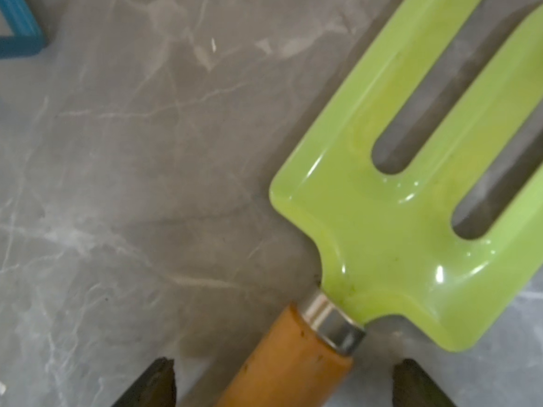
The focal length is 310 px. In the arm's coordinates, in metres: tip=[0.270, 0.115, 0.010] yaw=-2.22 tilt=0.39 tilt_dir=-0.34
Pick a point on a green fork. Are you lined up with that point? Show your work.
Green fork: at (397, 261)
Where the gripper would land: (276, 376)
Error right in the picture ≈ 0.034 m
Error up in the picture ≈ 0.035 m
Picture right, in the arm's axes = (cos(yaw), sin(yaw)) = (cos(-2.22), sin(-2.22)) = (-0.605, -0.797)
Picture up, in the arm's axes = (-sin(yaw), cos(yaw)) = (0.797, -0.605)
Move = error right × picture right + error up × picture up = 0.034 × (-0.605, -0.797) + 0.035 × (0.797, -0.605) = (0.007, -0.048) m
New position = tip + move = (0.270, 0.115) + (0.007, -0.048) = (0.277, 0.067) m
Distance to move = √(0.007² + (-0.048)²) = 0.049 m
Lined up (within 0.02 m)? 0.049 ≥ 0.02, so no
